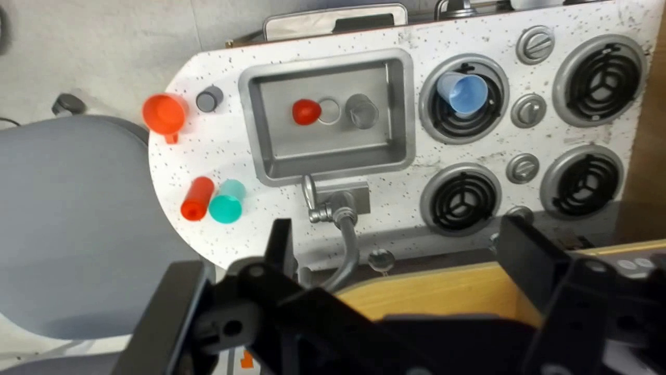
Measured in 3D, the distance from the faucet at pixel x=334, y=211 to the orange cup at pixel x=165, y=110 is 11 inches.
